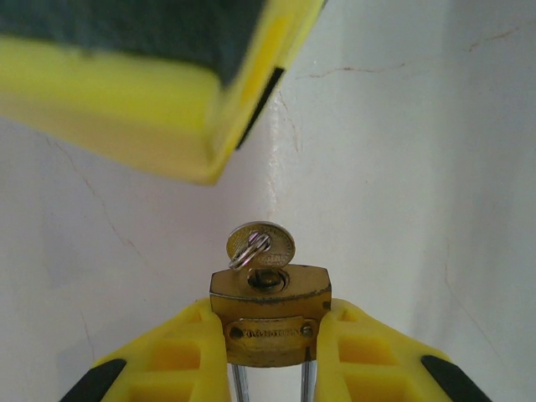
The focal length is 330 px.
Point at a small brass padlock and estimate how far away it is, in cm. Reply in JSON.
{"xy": [270, 309], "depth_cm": 7.8}
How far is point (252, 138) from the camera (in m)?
0.177
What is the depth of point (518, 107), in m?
0.120
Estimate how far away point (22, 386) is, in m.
0.381
